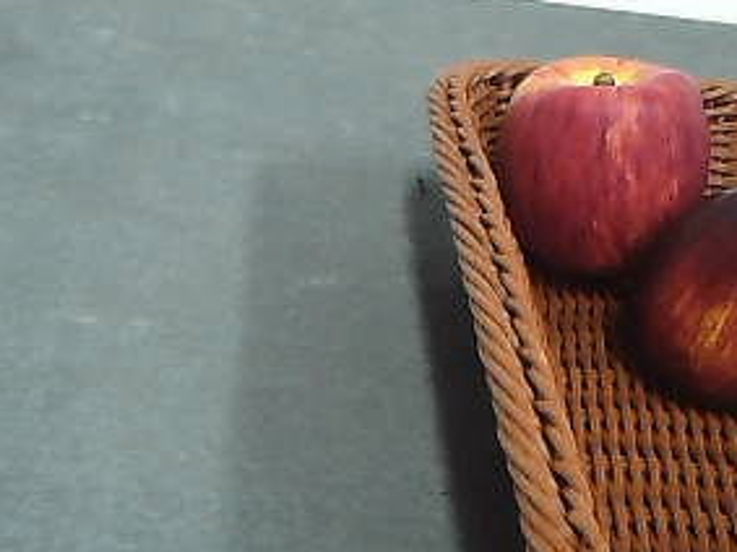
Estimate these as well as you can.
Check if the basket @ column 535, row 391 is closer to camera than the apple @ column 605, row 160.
Yep

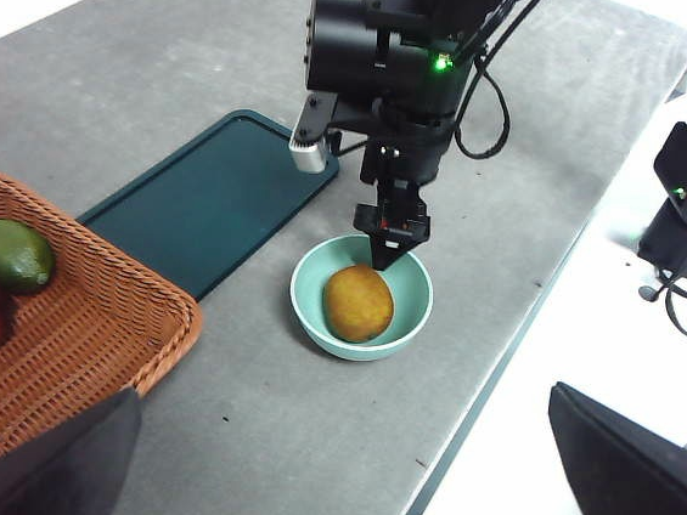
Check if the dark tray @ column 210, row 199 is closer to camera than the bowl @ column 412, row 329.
Nope

